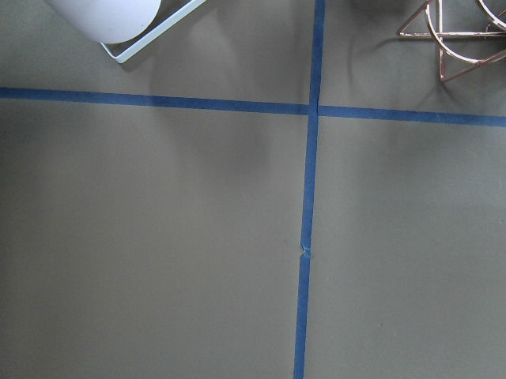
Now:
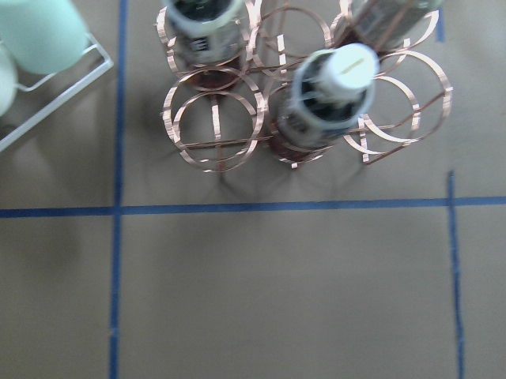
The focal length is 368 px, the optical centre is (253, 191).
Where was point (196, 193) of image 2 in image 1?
[409, 97]
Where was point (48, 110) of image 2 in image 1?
out of view
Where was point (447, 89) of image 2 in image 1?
out of view
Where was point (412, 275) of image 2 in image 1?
out of view
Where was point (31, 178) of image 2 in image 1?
[211, 62]
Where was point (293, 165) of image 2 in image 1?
out of view
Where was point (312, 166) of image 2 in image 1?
out of view
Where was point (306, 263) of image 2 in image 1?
out of view
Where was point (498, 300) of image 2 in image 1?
out of view
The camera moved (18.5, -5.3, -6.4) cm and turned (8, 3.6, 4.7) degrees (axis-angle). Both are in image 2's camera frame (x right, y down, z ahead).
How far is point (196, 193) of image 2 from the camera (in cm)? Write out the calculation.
In image 1: (409, 97)
Lens distortion: small
Corrected for the turn = (409, 97) rotated by (-8, -3.6, -4.7) degrees = (373, 141)
Parallax in x = 373 - 196 = 177 px
Pixels from centre = 373 - 253 = 120 px
Depth = (focal length * move right - pixels from centre * move ahead) / parallax = (368 * 18.5 - 120 * (-6.4)) / 177 = (6808 - (-768)) / 177 = 7576 / 177 = 42.8 cm
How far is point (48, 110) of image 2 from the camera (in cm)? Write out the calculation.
In image 1: out of view, so can't triangulate
Depth ≈ 42.5 cm
